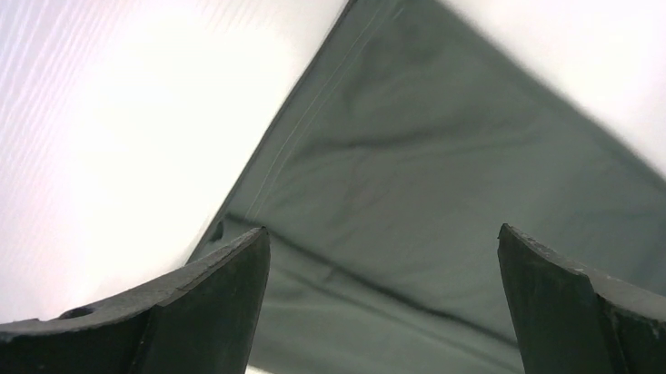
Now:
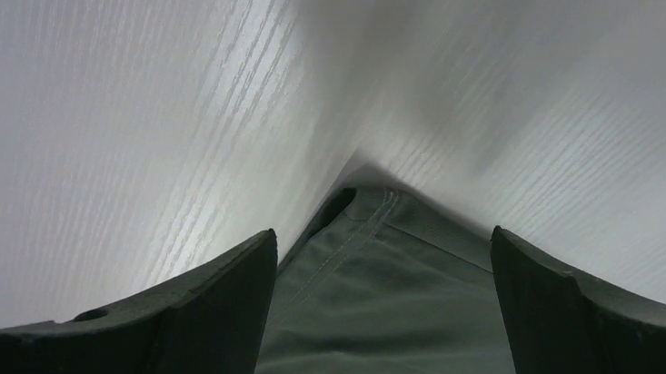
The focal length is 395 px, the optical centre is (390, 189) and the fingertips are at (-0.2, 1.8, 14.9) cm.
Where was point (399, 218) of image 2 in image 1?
[407, 1]
